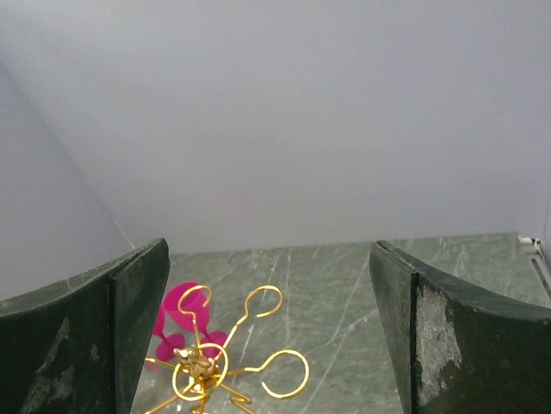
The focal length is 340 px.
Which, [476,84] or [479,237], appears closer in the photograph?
[476,84]

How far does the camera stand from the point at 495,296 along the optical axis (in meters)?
0.085

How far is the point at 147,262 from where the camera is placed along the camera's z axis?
127 millimetres

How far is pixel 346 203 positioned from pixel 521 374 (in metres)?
0.812

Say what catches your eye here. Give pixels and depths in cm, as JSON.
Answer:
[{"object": "rack", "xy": [202, 366], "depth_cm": 37.0}]

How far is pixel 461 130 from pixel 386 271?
26.21 inches

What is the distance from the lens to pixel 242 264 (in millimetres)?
993

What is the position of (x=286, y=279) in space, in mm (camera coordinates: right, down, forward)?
(11, 195, 890)

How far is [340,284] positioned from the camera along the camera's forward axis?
0.818m

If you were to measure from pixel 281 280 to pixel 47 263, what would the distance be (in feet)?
2.050

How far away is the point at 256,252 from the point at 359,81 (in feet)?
1.870

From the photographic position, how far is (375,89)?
26.57 inches

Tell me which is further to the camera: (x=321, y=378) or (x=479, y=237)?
(x=479, y=237)

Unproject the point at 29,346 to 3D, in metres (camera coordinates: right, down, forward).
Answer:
(-0.051, 0.029, 0.068)

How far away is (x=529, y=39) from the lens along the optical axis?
0.560m

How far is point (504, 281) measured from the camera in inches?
27.30

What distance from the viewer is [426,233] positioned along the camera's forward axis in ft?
2.812
